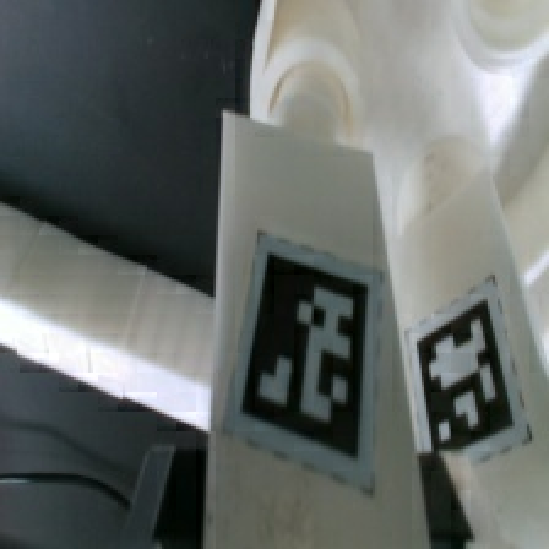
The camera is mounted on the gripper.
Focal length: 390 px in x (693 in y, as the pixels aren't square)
For this image, determine the depth of point (64, 35).
[A] 31 centimetres
[B] 15 centimetres
Answer: [B]
Point (50, 503) vs point (295, 45): is the first one nearer the camera?
[A] Yes
[B] No
Answer: [B]
Let me check the distance from point (74, 363) to point (295, 45).
[A] 19 centimetres
[B] 14 centimetres
[C] 38 centimetres
[D] 27 centimetres
Answer: [B]
